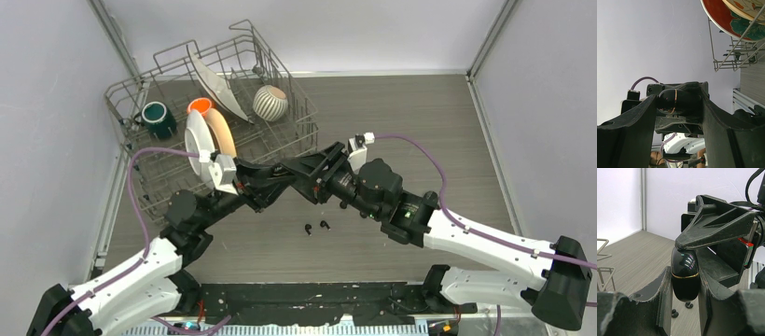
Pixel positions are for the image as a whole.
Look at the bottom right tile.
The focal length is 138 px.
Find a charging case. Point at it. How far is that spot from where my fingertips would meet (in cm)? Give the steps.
Where the fingertips would meet: at (685, 269), depth ≈ 14.9 cm
Charging case: at (685, 273), depth ≈ 10.3 cm
Forward = object depth - fingertip depth = 10.3 - 14.9 = -4.6 cm
Right of the fingertips ≈ 0.1 cm
Down from the fingertips ≈ -0.3 cm
Total distance = √(forward² + right² + down²) = √((-4.6)² + 0.1² + (-0.3)²) = 4.6 cm
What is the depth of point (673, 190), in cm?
77.7
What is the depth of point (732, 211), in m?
0.15
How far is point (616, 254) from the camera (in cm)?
64.4
